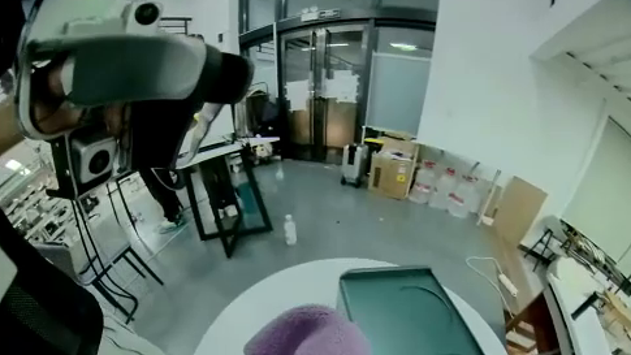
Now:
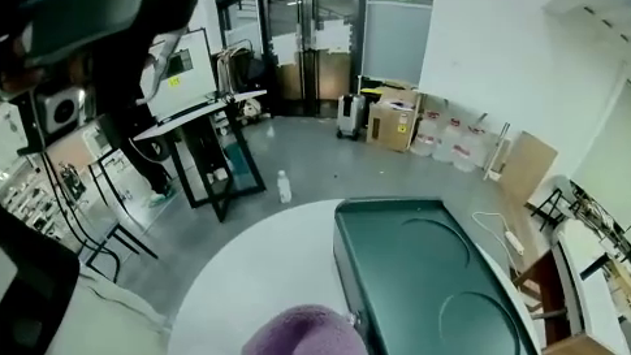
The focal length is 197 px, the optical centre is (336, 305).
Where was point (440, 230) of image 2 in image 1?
[428, 297]
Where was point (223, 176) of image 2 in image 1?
[233, 213]
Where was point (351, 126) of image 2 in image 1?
[355, 174]
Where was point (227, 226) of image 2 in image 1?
[233, 262]
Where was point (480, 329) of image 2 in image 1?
out of view
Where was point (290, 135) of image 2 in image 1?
[298, 179]
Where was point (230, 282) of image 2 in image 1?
[243, 330]
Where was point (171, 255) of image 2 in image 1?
[176, 284]
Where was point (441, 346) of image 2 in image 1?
out of view
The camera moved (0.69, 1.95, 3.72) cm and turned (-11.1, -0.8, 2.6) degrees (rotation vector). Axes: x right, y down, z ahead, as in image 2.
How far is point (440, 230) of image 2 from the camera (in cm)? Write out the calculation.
Same point in image 1: (428, 297)
Lens distortion: too large to triangulate
Depth by eye: about 19.8 cm
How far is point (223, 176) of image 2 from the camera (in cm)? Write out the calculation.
Same point in image 1: (233, 213)
Lens distortion: too large to triangulate
Depth by eye: about 156.2 cm
